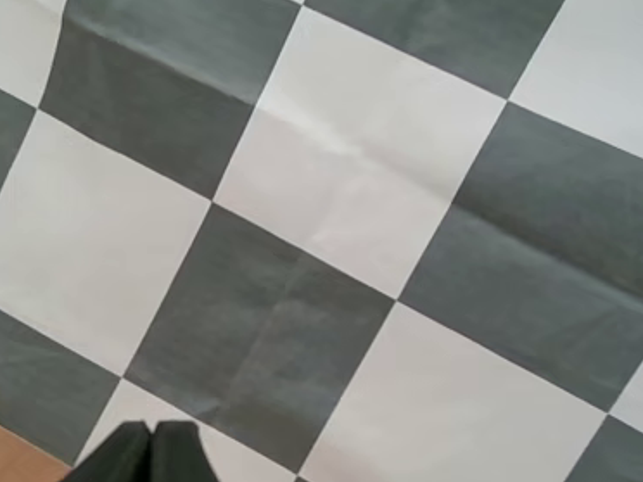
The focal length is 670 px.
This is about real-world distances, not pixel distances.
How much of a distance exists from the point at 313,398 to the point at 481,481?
13.0 cm

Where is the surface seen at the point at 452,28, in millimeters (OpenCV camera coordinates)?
(85, -141, 464)

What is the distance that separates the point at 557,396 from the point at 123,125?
1.192 feet

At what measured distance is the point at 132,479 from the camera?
3.51 inches

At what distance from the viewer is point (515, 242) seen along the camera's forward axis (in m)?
0.47

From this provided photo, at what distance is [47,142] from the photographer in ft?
1.64

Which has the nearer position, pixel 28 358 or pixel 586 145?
pixel 586 145

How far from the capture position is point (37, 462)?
47.9 cm

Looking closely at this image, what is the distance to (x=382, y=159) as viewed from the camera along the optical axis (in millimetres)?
483

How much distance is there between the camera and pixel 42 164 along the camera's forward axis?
1.645ft

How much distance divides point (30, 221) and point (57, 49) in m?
0.13

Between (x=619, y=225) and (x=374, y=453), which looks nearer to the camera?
(x=619, y=225)

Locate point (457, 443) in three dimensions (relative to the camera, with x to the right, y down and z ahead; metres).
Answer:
(0.095, 0.143, 0.483)

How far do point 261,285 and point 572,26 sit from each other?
0.27 m

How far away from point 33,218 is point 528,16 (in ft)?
1.25

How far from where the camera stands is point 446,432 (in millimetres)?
484

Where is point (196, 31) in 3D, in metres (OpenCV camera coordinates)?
(-0.089, -0.149, 0.474)

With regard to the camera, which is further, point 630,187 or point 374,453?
point 374,453

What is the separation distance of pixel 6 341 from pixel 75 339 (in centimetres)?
5.6

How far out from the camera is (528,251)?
0.47 metres

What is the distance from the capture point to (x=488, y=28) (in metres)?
0.46
